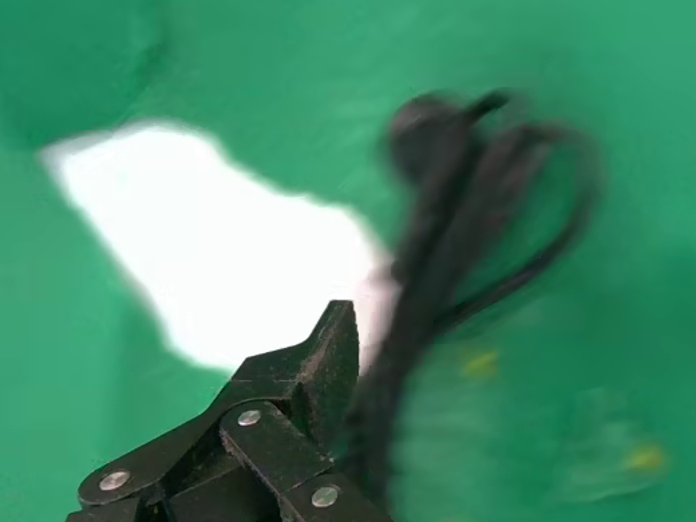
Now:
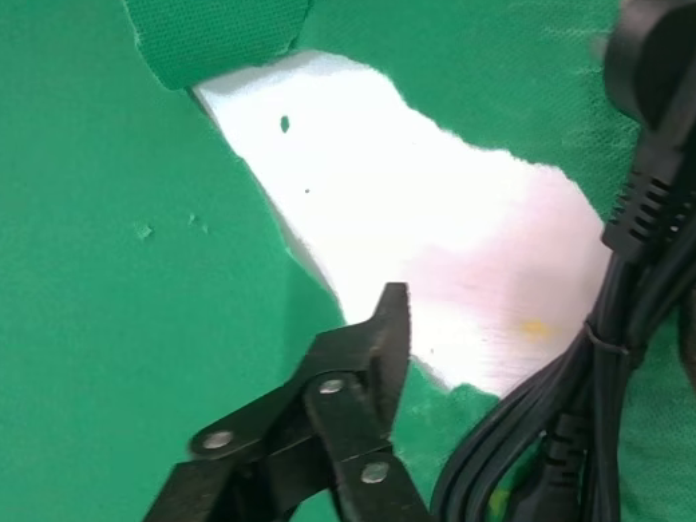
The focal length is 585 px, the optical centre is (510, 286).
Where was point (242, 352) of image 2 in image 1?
[104, 378]
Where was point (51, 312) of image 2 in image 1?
out of view
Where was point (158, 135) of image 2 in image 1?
[32, 192]
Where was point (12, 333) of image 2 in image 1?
out of view
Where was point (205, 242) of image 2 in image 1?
[72, 282]
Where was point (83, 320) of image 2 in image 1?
out of view
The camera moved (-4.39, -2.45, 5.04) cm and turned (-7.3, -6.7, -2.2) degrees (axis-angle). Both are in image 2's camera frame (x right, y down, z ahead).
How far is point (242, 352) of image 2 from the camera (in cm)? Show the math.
Same point in image 1: (104, 378)
Lens distortion: small
With the camera's turn undone = (104, 378) rotated by (7.3, 6.7, 2.2) degrees = (200, 286)
Parallax in y = 286 − 352 = -66 px
Pixels from centre = 286 − 286 = 0 px
Depth = (focal length × move down − pixels from centre × move ahead) / parallax = (585 × (-2.45) − 0 × 5.04) / (-66) = (-1433.25 − 0) / (-66) = -1433.25 / (-66) = 21.7 cm
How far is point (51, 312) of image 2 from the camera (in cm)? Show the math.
Same point in image 1: out of view, so can't triangulate
Depth ≈ 23.5 cm
